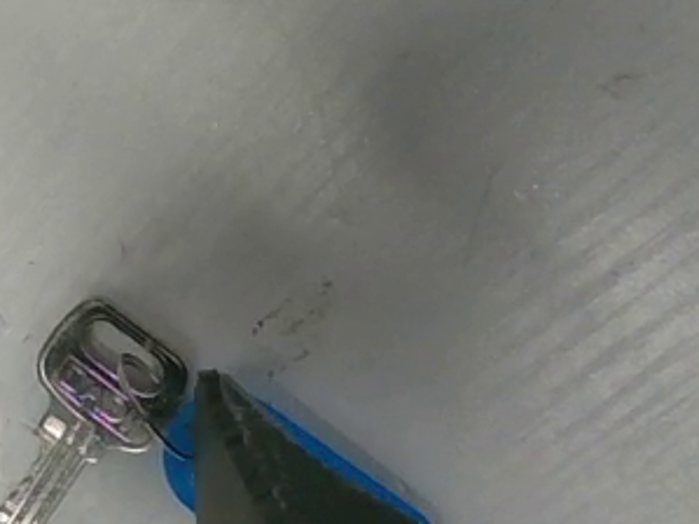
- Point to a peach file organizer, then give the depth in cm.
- Not found
- Give the depth of pixel (197,263) relative to the camera.
- 16.3 cm
- Where in the image do you see a small silver key, and how far from the camera (in cm)?
- (90,412), 16.9 cm
